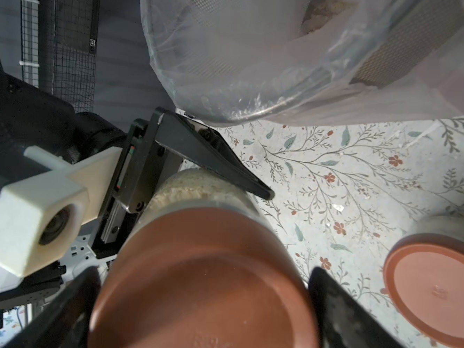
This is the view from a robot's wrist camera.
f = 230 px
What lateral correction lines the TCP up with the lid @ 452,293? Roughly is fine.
Looks like 20 centimeters right.
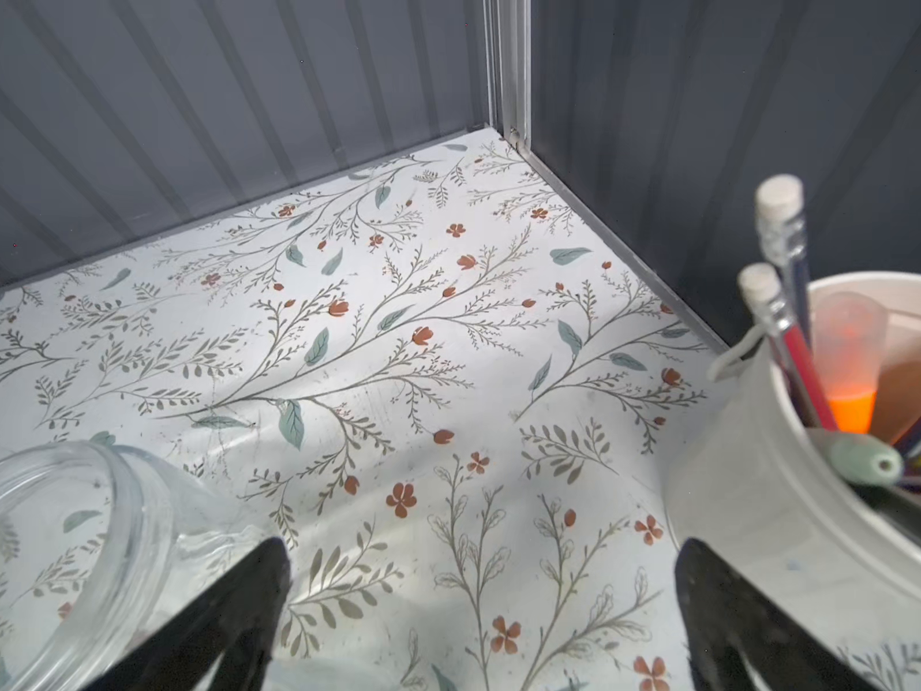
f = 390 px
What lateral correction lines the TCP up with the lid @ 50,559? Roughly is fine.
Looks like 24 centimeters left.
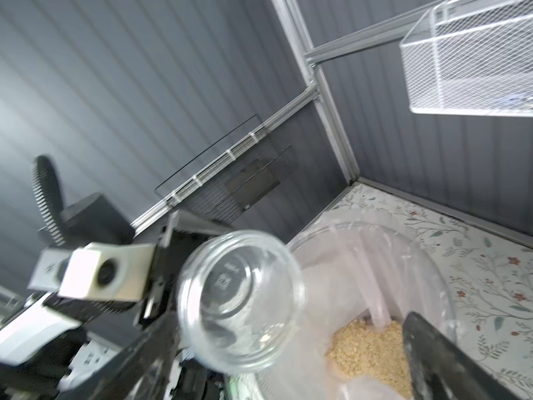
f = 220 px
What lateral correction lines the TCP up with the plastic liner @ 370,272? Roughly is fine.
Looks like 14 centimeters right.
